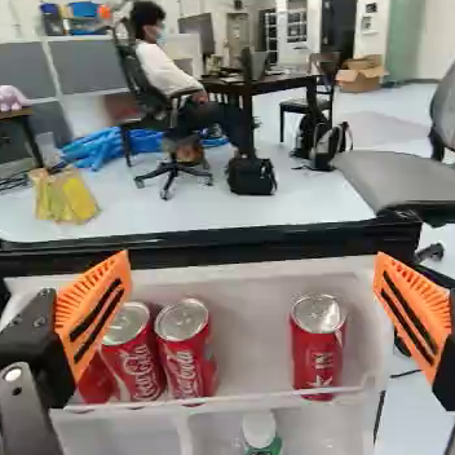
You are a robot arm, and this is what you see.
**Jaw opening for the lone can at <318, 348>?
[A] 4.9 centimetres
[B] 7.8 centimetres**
[A]

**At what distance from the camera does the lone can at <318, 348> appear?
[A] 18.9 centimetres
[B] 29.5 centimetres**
[B]

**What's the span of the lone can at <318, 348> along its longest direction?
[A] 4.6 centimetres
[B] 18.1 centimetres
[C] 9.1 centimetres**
[C]

